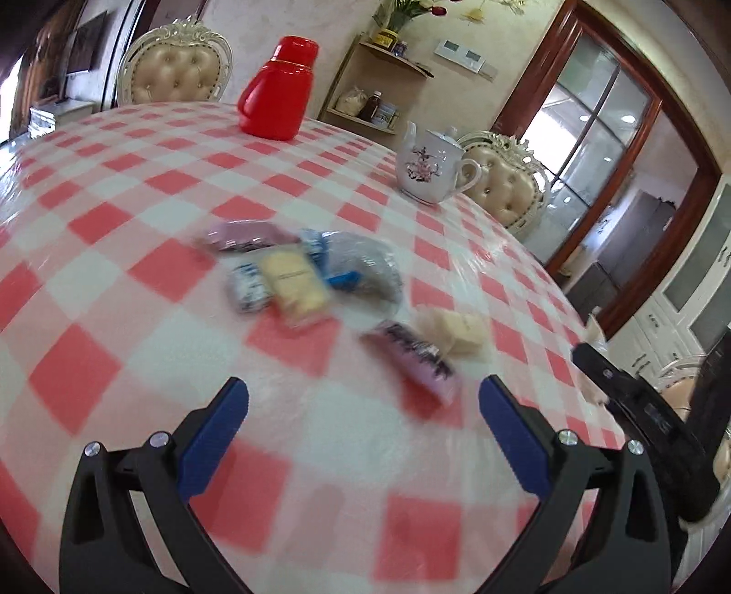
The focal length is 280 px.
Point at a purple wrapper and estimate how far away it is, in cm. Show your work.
Pixel: (415, 361)
Opposite edges: (375, 327), (456, 388)
Size in pixels = √((456 - 375)² + (388 - 327)²) = 101 px
Actual size ≈ 7.5 cm
Depth = focal length · actual size / size in pixels = 280 · 7.5 / 101 = 20.8 cm
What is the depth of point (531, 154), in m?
1.06
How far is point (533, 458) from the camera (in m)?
0.07
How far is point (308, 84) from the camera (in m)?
0.45
